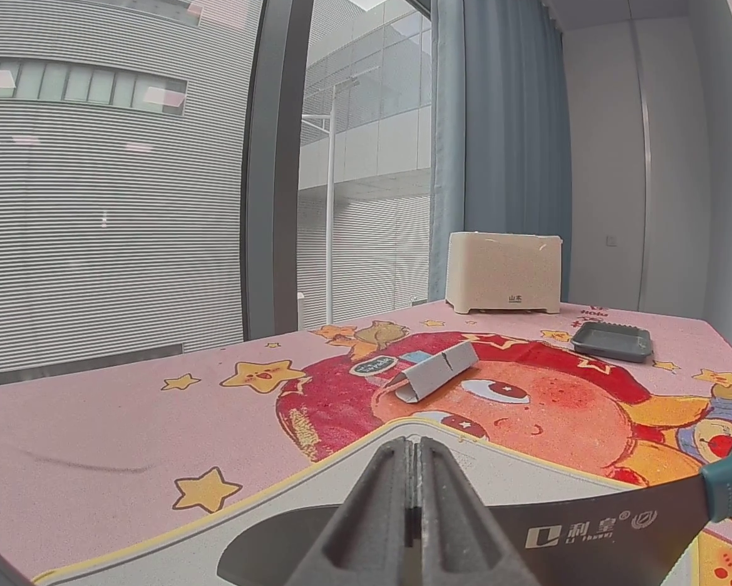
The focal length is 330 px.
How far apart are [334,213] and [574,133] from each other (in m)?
2.431

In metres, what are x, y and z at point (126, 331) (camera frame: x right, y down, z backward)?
(-0.555, 0.091, -0.671)

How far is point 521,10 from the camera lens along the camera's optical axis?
1.398 metres

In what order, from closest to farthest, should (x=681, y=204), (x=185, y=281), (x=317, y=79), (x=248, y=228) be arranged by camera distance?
1. (x=185, y=281)
2. (x=248, y=228)
3. (x=317, y=79)
4. (x=681, y=204)

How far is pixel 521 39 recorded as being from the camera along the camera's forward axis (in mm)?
1401

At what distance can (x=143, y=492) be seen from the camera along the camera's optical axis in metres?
0.148

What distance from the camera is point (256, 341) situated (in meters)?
0.434

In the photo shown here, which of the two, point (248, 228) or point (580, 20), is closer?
point (248, 228)

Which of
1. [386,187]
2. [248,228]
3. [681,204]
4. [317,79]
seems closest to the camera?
[248,228]

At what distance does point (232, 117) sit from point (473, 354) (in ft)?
2.706

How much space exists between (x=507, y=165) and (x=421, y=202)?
371 mm

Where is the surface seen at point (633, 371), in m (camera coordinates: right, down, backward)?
(0.304, 0.094, -0.297)

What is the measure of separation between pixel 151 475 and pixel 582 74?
3.345 metres

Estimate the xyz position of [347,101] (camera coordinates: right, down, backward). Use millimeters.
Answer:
(-74, -640, -996)

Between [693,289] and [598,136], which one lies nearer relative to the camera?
[693,289]

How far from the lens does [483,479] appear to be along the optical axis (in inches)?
6.46

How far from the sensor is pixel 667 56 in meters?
1.512

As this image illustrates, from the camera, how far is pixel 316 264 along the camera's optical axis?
101.6 cm

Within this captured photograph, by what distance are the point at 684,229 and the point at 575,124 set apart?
123.4cm

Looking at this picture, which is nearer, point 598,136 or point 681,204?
point 681,204

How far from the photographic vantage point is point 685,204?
1673 mm

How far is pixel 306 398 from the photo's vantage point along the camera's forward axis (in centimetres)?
27.9

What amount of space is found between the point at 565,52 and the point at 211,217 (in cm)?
314.7
